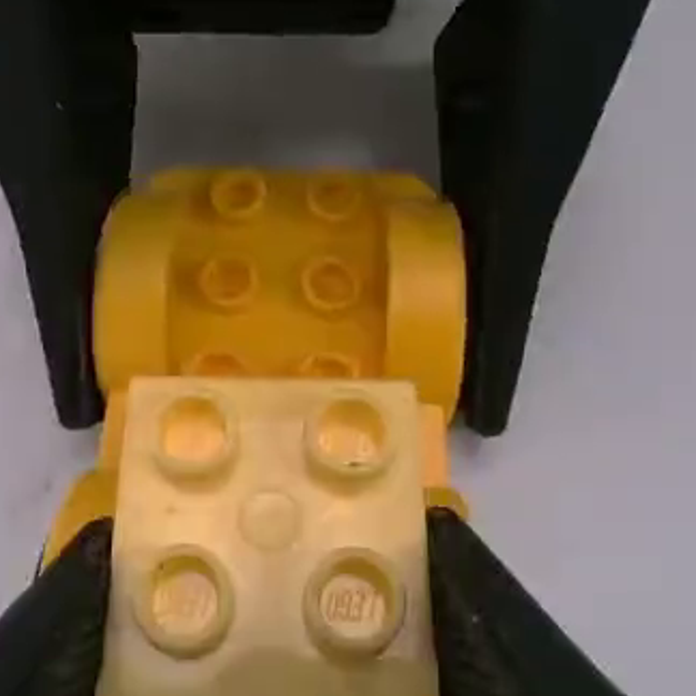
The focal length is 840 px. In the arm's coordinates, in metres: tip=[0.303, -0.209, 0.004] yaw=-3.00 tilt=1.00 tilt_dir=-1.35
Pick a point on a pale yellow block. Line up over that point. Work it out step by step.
Pale yellow block: at (269, 593)
Where the gripper would land: (271, 559)
Gap right in the picture ~ 0.001 m
Gap up in the picture ~ -0.006 m
Picture right, in the arm's axes = (cos(yaw), sin(yaw)) = (cos(-3.00), sin(-3.00)) = (-0.990, -0.141)
Picture up, in the arm's axes = (-sin(yaw), cos(yaw)) = (0.141, -0.990)
Move = gap right * picture right + gap up * picture up = 0.001 * (-0.990, -0.141) + (-0.006) * (0.141, -0.990) = (-0.002, 0.006) m
Goal = tip + move = (0.303, -0.209) + (-0.002, 0.006) = (0.301, -0.203) m
Distance to move = sqrt((-0.002)**2 + 0.006**2) = 0.006 m
Lined up to begin with (within 0.02 m)? 0.006 < 0.02, so yes
